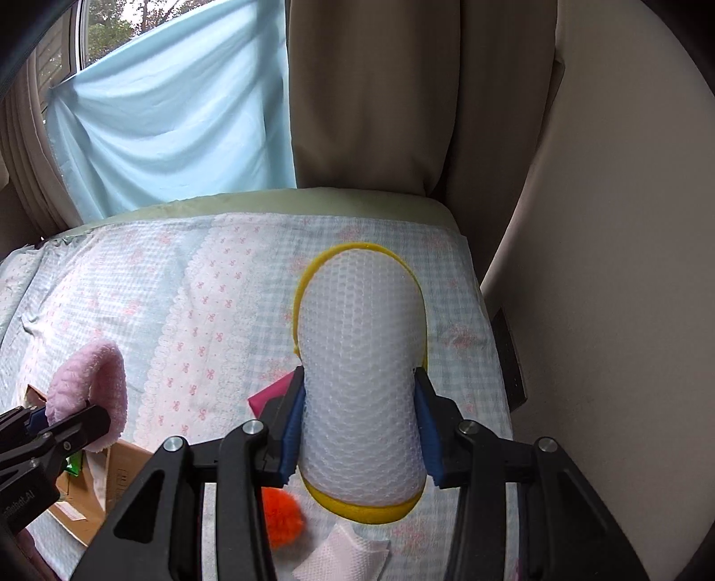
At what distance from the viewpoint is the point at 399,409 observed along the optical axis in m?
0.088

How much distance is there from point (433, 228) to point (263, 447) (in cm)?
52.7

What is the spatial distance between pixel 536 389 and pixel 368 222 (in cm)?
48.9

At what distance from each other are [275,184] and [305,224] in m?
0.448

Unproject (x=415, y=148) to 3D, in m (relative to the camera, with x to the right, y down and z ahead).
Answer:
(0.123, -0.340, 0.514)

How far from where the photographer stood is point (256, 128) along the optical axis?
68.1 cm

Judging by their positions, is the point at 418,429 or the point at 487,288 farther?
the point at 487,288

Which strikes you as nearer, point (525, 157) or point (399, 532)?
point (399, 532)

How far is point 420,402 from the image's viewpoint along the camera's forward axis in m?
0.090

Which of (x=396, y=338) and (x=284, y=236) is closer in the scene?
(x=396, y=338)

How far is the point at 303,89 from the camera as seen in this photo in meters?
0.442

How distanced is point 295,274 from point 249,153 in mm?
594

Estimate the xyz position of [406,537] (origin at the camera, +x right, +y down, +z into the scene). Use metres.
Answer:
(0.054, 0.261, 0.223)

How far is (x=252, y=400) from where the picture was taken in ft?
0.945

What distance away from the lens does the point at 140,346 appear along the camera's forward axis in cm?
36.0

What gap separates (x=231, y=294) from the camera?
1.399 feet

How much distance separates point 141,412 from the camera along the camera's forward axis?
29.6 cm

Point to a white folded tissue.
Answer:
(344, 558)

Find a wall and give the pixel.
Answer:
(626,267)
